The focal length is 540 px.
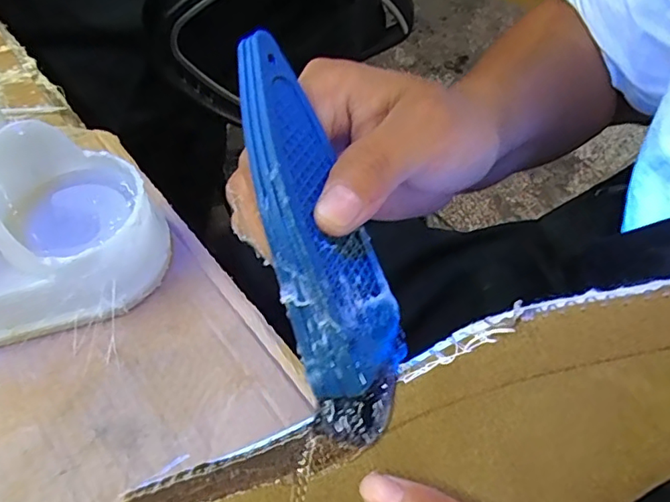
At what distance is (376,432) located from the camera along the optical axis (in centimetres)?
17.4

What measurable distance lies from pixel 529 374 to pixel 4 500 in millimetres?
267

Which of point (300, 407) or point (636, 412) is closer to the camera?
point (636, 412)

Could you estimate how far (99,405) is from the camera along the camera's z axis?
29.7cm

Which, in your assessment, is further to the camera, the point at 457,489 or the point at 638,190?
the point at 638,190

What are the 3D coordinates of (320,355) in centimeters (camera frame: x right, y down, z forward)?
(-0.5, 3.5, 18.0)

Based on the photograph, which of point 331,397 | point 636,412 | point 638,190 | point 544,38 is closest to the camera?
point 636,412

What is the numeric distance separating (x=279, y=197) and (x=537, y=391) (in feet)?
0.310

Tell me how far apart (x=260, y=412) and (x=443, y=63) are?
62.68 inches

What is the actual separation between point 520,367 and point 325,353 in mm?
60

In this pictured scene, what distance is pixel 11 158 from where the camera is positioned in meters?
0.300

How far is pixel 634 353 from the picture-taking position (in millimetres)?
147

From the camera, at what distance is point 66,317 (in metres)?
0.314

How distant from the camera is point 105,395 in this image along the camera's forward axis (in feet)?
0.983

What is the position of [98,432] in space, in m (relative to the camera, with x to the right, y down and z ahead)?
(-0.130, 0.099, 0.289)

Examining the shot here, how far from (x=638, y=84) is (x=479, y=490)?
27.7 cm

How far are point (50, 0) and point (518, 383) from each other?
0.654 meters

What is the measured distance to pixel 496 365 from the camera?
0.530 ft

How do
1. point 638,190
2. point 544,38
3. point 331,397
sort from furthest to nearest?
point 544,38, point 638,190, point 331,397

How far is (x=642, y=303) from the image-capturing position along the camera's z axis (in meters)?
0.151

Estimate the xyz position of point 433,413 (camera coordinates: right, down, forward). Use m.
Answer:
(0.030, 0.050, 0.168)

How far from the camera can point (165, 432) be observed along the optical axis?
29.1cm

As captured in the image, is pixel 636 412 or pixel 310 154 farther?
pixel 310 154
